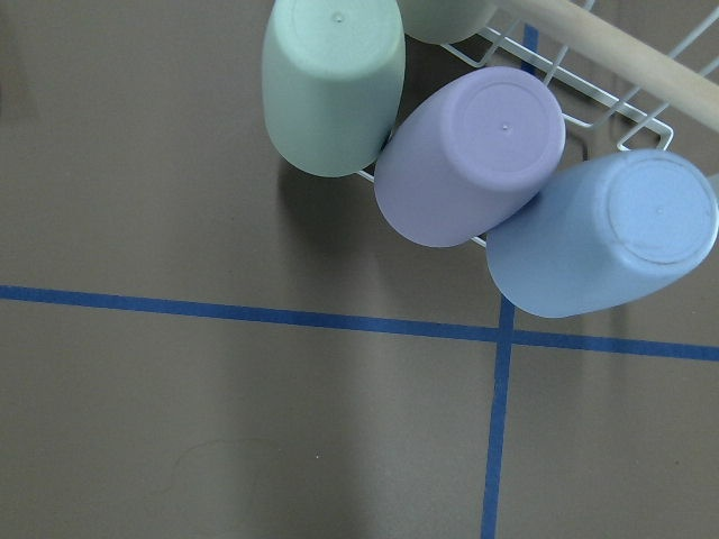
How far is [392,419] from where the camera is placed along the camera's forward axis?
368 millimetres

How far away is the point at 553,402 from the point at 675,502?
10.9 cm

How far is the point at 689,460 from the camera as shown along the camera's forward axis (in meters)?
0.358

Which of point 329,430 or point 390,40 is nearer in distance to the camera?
point 390,40

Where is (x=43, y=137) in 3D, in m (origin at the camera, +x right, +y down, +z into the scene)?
(-0.233, -0.096, 0.381)

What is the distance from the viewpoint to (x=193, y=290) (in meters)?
0.375

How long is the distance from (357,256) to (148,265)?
15.2 centimetres

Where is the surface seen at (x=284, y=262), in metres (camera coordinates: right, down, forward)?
(-0.054, -0.004, 0.372)

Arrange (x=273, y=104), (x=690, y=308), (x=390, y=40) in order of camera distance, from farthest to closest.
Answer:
(x=690, y=308), (x=273, y=104), (x=390, y=40)

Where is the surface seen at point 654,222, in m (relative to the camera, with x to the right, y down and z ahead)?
(0.117, -0.018, 0.205)

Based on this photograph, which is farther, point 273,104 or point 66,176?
point 66,176

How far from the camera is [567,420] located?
0.362 meters

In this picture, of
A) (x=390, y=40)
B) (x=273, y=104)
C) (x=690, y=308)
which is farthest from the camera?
(x=690, y=308)

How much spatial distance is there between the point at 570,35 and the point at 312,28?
10.0 cm

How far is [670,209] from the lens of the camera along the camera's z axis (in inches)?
8.14

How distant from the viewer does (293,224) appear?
14.63 inches

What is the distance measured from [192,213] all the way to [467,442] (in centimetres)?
25.6

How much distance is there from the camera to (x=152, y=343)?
0.376 meters

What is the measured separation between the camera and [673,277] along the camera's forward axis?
0.673ft

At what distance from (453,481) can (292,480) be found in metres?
0.114

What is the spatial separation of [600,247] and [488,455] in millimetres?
210

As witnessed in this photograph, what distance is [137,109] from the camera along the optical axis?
37.7 cm

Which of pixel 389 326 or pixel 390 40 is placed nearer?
pixel 390 40
